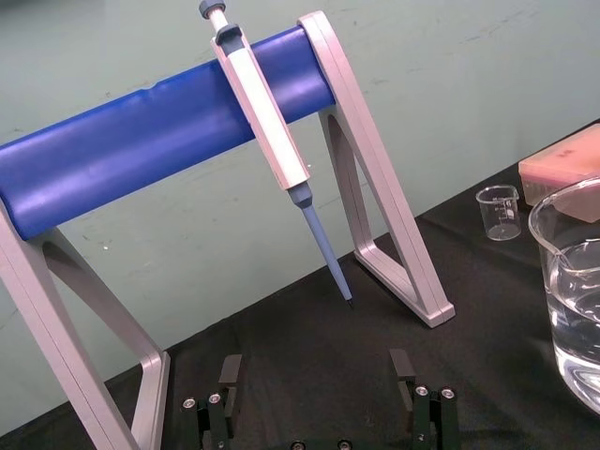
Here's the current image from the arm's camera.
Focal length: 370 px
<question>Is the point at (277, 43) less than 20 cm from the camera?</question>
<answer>no</answer>
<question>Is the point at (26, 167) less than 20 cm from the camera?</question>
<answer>no</answer>
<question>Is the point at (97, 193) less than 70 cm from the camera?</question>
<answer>yes</answer>
